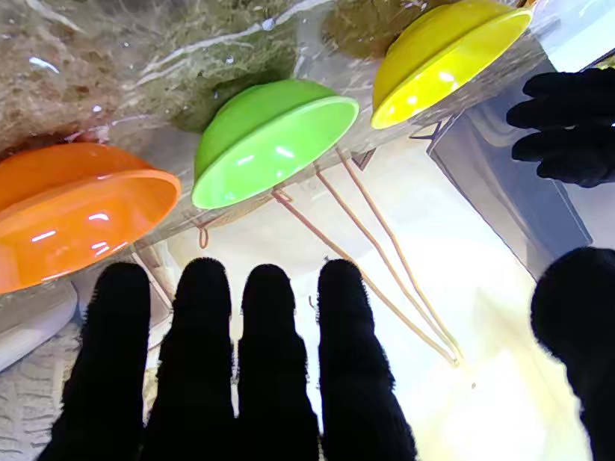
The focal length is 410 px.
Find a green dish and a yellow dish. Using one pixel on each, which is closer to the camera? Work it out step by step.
Green dish: at (277, 125), depth ~ 26.3 cm
Yellow dish: at (460, 36), depth ~ 30.8 cm
Comparison: 26.3 < 30.8
Closer: green dish
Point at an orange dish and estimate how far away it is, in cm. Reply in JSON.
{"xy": [25, 245], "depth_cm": 26.8}
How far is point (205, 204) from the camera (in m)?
0.333
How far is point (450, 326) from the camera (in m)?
0.767
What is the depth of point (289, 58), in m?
0.284
